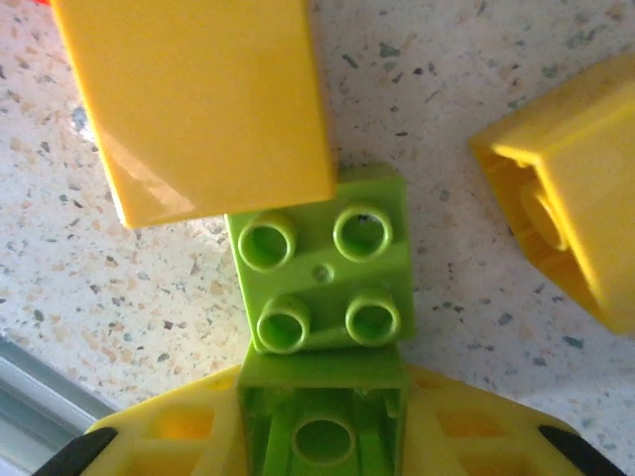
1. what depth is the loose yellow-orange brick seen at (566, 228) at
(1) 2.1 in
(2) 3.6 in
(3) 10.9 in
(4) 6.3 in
(1)
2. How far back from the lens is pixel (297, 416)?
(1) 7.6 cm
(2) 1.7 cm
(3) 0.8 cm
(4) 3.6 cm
(1)
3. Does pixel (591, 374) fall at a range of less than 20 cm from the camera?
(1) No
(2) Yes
(2)
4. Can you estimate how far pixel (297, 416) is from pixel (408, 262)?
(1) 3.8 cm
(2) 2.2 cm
(1)
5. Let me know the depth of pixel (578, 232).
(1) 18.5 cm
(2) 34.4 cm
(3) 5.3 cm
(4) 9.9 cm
(3)
